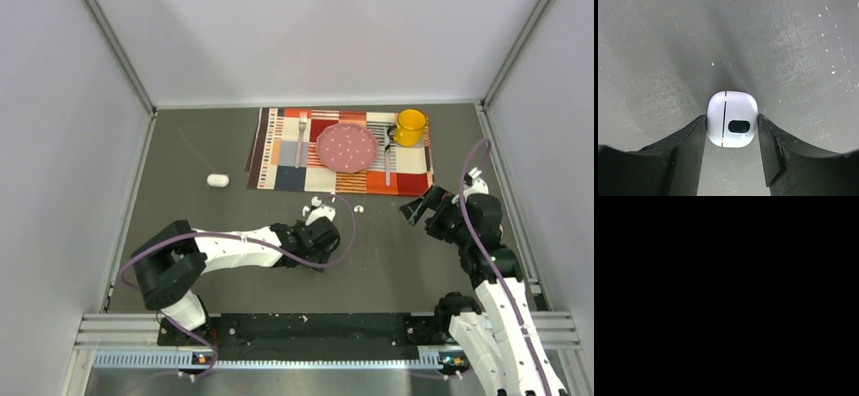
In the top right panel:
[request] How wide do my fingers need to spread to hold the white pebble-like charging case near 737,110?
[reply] The white pebble-like charging case near 737,110: about 4.4 cm.
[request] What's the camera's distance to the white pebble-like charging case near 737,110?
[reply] About 13.5 cm from the camera.
